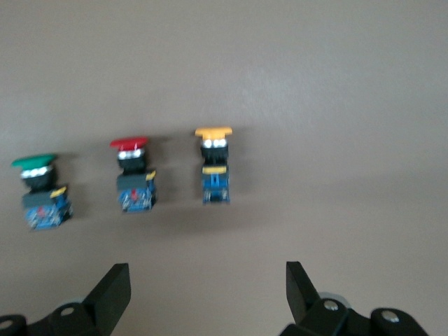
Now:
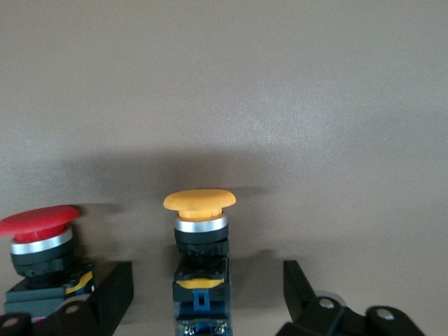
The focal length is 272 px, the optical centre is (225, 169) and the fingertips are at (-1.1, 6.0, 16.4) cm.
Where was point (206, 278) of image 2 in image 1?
[217, 167]
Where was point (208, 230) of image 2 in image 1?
[217, 146]
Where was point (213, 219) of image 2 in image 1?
[221, 139]
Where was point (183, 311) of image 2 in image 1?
[206, 185]
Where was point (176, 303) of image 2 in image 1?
[203, 180]
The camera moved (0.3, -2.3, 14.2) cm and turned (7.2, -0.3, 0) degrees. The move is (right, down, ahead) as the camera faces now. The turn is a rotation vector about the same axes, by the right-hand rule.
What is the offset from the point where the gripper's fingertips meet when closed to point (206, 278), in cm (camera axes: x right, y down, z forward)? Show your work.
Match in image 1: (217, 167)
Lens distortion: small
With the camera's turn undone = (217, 167) rotated by (-7.2, 0.3, 0) degrees = (218, 201)
Parallax in y = 201 − 278 = -77 px
Pixels from centre = 201 − 169 = 32 px
Depth = (focal length × move down − pixels from centre × move ahead) ÷ parallax = (272 × (-2.3) − 32 × 14.2) ÷ (-77) = (-625.6 − 454.4) ÷ (-77) = -1080 ÷ (-77) = 14.0 cm
Right of the camera = (x − centre x) × depth ÷ focal length = (206 − 225) × 14.0 ÷ 272 = -1.0 cm
Down from the camera = (y − centre y) × depth ÷ focal length = (278 − 169) × 14.0 ÷ 272 = 5.6 cm
Offset = (right, down, depth) − fingertips = (-1.0, 5.6, 14.0) − (-1.1, 6.0, 16.4) = (0.1, -0.4, -2.4) cm
Would closing now pinch that exact spot? yes
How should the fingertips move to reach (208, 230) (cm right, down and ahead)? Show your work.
Match in image 1: (217, 146)
Lens distortion: small
With the camera's turn undone = (217, 146) rotated by (-7.2, 0.3, 0) degrees = (218, 180)
Parallax in y = 180 − 230 = -50 px
Pixels from centre = 180 − 169 = 11 px
Depth = (focal length × move down − pixels from centre × move ahead) ÷ parallax = (272 × (-2.3) − 11 × 14.2) ÷ (-50) = (-625.6 − 156.2) ÷ (-50) = -781.8 ÷ (-50) = 15.6 cm
Right of the camera = (x − centre x) × depth ÷ focal length = (208 − 225) × 15.6 ÷ 272 = -1.0 cm
Down from the camera = (y − centre y) × depth ÷ focal length = (230 − 169) × 15.6 ÷ 272 = 3.5 cm
Offset = (right, down, depth) − fingertips = (-1.0, 3.5, 15.6) − (-1.1, 6.0, 16.4) = (0.1, -2.5, -0.8) cm
Would closing now pinch that exact spot? no
